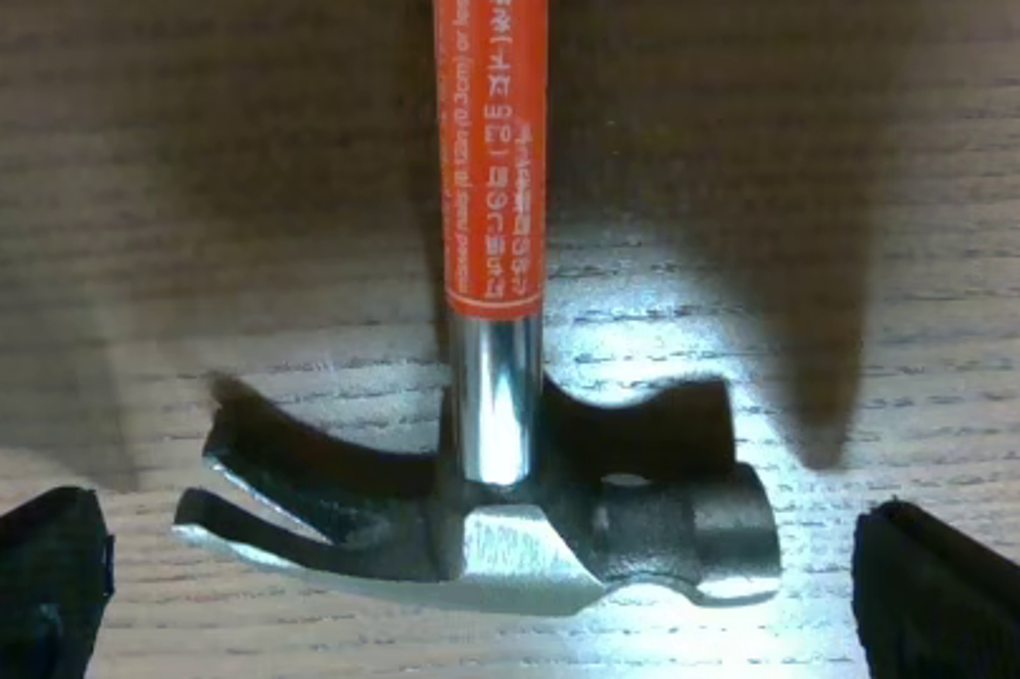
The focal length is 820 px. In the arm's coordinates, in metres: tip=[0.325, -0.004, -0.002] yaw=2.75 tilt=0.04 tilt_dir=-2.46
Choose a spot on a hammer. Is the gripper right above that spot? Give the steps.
Hammer: pixel (556, 511)
Spot straight below the gripper: (477, 541)
Offset right in the image ≈ 0.008 m
Offset up in the image ≈ 0.007 m
Image right, in the arm's axes = (cos(yaw), sin(yaw)) = (cos(2.75), sin(2.75)) = (-0.924, 0.382)
Image up, in the arm's axes = (-sin(yaw), cos(yaw)) = (-0.382, -0.924)
Move = offset right × image right + offset up × image up = 0.008 × (-0.924, 0.382) + 0.007 × (-0.382, -0.924) = (-0.010, -0.003) m
Target = tip + move = (0.325, -0.004) + (-0.010, -0.003) = (0.315, -0.007) m
Length of the move = √((-0.010)² + (-0.003)²) = 0.010 m
Lined up (within 0.02 m)? 0.010 < 0.02, so yes
